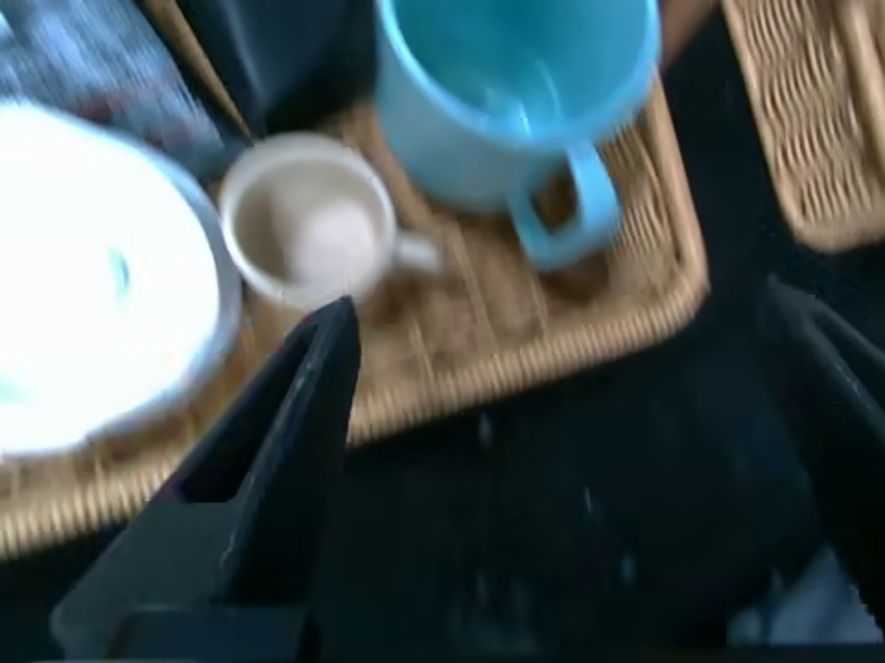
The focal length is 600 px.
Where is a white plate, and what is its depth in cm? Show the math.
Position in the image: (58, 277)
Edge pixels: (85, 124), (85, 442)
Size in pixels = 442 - 124 = 318 px
Physical size ≈ 9.7 cm
Distance = focal length · physical size / size in pixels = 600 · 9.7 / 318 = 18.3 cm
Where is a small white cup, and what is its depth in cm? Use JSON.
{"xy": [308, 220], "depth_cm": 22.3}
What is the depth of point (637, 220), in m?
0.23
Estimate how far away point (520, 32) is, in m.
0.21
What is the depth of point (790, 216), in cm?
28.9
